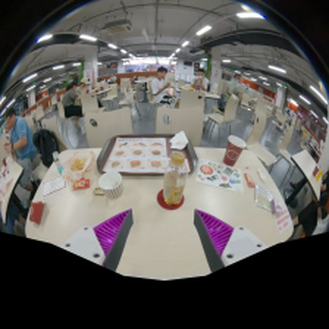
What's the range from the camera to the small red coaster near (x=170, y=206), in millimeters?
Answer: 394 mm
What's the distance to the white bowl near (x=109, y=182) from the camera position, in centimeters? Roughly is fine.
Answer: 40 cm
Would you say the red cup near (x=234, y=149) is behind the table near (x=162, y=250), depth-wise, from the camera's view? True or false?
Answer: true
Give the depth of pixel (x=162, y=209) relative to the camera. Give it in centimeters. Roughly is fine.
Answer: 39 cm
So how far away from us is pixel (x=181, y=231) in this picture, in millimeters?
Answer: 331 mm
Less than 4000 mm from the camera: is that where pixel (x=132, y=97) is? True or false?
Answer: true
